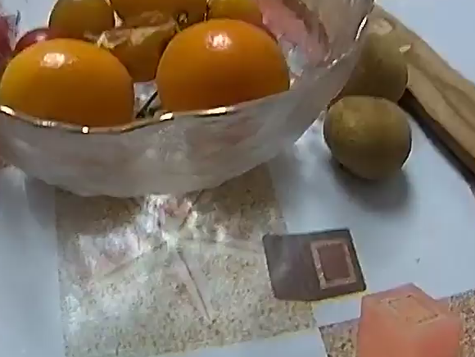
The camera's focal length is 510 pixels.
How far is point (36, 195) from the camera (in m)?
0.141
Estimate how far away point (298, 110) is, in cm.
10.8
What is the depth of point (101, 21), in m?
0.156
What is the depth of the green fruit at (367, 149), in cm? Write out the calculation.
True span ≈ 2.3 cm
Opposite edges: (367, 96), (367, 179)
Span in the image = 179 − 96 = 83 px
Depth = focal length × true span ÷ span in the image = 510 × 2.3 ÷ 83 = 14.1 cm
